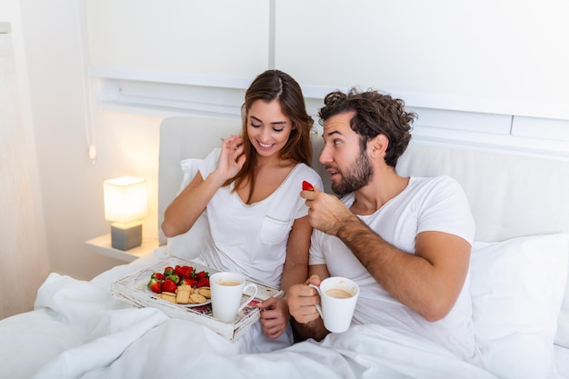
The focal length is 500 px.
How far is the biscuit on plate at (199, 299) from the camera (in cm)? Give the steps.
Edge pixels: (189, 297), (206, 299)
Actual span ≈ 4.9 cm
Span in the image = √((206 − 189)² + (299 − 297)²) = 17 px
Distance from the camera = focal length × actual span ÷ span in the image = 500 × 4.9 ÷ 17 = 144.1 cm
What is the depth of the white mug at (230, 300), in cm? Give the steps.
Edge pixels: (229, 272), (229, 322)
Actual span ≈ 13.1 cm
Span in the image = 322 − 272 = 50 px
Distance from the camera = focal length × actual span ÷ span in the image = 500 × 13.1 ÷ 50 = 131.0 cm
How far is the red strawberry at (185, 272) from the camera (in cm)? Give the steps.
Edge pixels: (175, 270), (193, 270)
Actual span ≈ 5.4 cm
Span in the image = 193 − 175 = 18 px
Distance from the camera = focal length × actual span ÷ span in the image = 500 × 5.4 ÷ 18 = 150.0 cm
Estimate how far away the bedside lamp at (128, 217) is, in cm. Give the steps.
Edge pixels: (123, 176), (126, 250)
Actual span ≈ 36.1 cm
Span in the image = √((126 − 123)² + (250 − 176)²) = 74 px
Distance from the camera = focal length × actual span ÷ span in the image = 500 × 36.1 ÷ 74 = 243.9 cm
